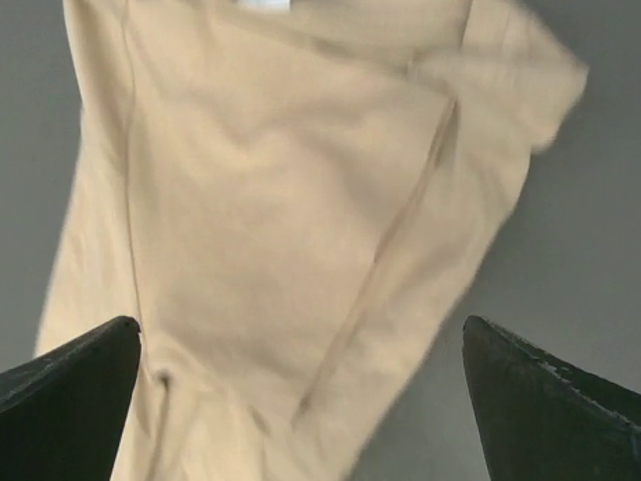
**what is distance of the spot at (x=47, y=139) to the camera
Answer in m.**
0.347

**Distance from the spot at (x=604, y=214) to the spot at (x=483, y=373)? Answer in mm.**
130

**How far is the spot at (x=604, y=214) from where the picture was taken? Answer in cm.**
22.7

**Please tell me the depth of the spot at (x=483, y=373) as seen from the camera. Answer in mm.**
132

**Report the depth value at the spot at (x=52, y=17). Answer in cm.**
33.9

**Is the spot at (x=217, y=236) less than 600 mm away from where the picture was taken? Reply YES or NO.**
YES.

